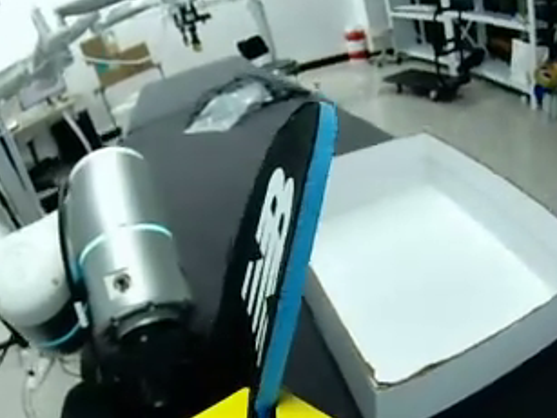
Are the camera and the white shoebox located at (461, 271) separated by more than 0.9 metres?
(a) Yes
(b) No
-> (b) No
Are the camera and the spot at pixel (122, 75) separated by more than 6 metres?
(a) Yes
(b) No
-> (b) No
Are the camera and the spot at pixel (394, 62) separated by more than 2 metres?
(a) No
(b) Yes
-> (b) Yes
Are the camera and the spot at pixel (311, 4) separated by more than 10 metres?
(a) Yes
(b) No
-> (b) No
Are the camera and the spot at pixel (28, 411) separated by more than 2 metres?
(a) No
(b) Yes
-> (a) No
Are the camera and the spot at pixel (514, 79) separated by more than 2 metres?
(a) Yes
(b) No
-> (a) Yes
